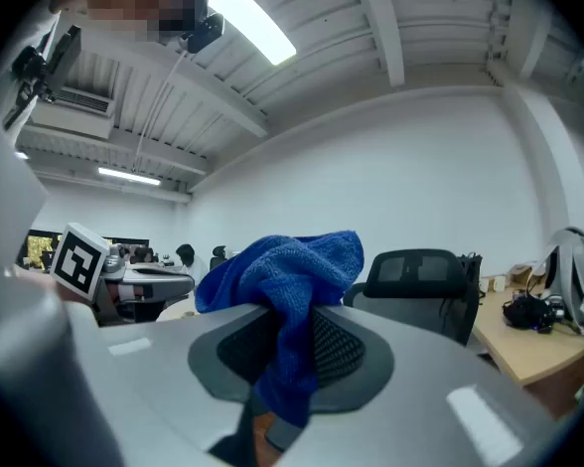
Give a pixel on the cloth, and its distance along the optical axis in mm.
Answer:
(282, 271), 96 mm

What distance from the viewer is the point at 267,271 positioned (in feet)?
0.31

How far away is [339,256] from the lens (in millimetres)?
102

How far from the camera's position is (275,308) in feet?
0.30

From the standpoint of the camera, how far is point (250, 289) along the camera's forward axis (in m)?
0.10

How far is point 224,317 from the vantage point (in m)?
0.07

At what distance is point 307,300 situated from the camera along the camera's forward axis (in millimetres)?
93

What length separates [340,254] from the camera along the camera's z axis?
4.01 inches

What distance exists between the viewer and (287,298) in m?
0.09
